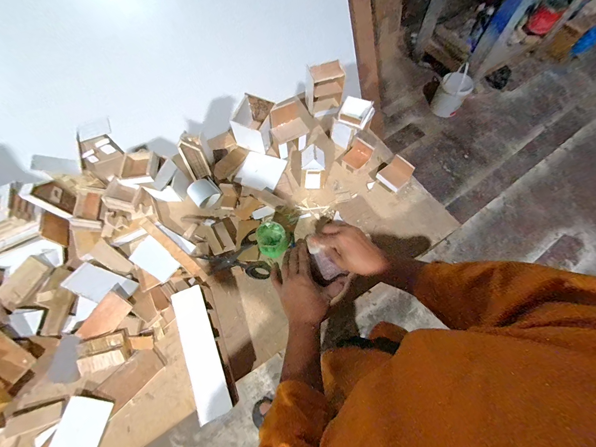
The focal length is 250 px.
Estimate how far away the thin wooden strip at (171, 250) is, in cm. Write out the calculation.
Edges: (143, 220), (206, 280)
True size ≈ 18.0 cm
Size in pixels = √((206 - 143)² + (280 - 220)²) = 87 px
Depth = focal length · true size / size in pixels = 250 · 18.0 / 87 = 51.7 cm
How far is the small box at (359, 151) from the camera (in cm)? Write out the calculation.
Edges: (366, 142), (350, 167)
True size ≈ 7.1 cm
Size in pixels = √((366 - 350)² + (167 - 142)²) = 30 px
Depth = focal length · true size / size in pixels = 250 · 7.1 / 30 = 59.2 cm
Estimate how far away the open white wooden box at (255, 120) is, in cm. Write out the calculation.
Edges: (261, 98), (245, 148)
True size ≈ 12.8 cm
Size in pixels = √((261 - 245)² + (148 - 98)²) = 52 px
Depth = focal length · true size / size in pixels = 250 · 12.8 / 52 = 61.5 cm
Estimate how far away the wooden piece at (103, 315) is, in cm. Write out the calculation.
Edges: (122, 294), (85, 339)
True size ≈ 10.4 cm
Size in pixels = √((122 - 85)² + (339 - 294)²) = 58 px
Depth = focal length · true size / size in pixels = 250 · 10.4 / 58 = 44.8 cm
